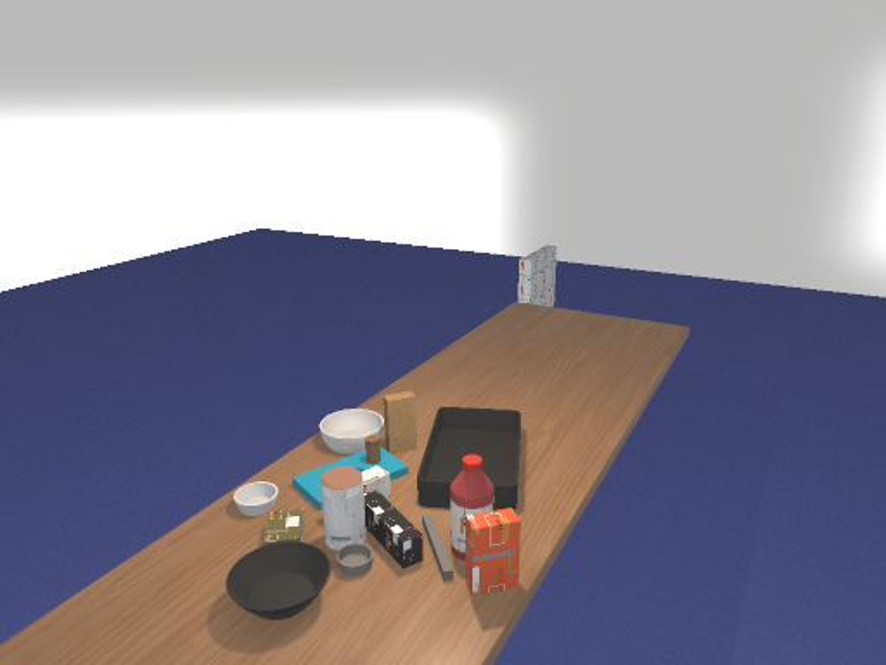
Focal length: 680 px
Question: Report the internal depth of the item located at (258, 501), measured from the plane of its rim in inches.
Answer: 1

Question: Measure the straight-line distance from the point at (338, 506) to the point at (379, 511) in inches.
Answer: 3

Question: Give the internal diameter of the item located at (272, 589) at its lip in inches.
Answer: 6

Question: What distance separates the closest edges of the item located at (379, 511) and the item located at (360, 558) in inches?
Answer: 1

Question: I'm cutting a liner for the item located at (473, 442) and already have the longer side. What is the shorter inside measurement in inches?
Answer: 7

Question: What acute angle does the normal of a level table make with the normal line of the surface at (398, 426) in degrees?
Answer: 90

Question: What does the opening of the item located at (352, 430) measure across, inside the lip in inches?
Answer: 5

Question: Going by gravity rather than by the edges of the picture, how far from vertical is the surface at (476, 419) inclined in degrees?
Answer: 2

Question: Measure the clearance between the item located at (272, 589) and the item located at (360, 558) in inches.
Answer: 1

